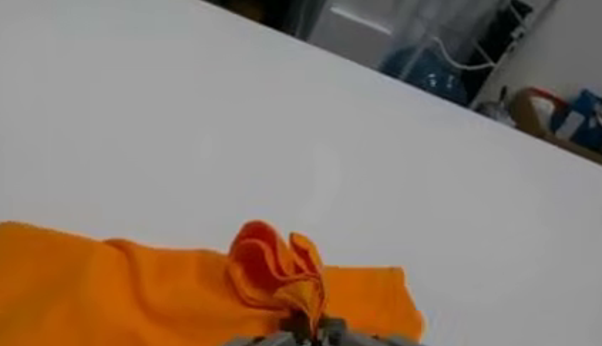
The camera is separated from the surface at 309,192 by 42.5 centimetres.
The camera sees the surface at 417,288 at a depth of 39.5 centimetres.
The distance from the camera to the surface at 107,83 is 41.9 centimetres.
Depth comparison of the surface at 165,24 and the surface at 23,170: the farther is the surface at 165,24.
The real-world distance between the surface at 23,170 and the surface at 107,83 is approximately 12.6 centimetres.
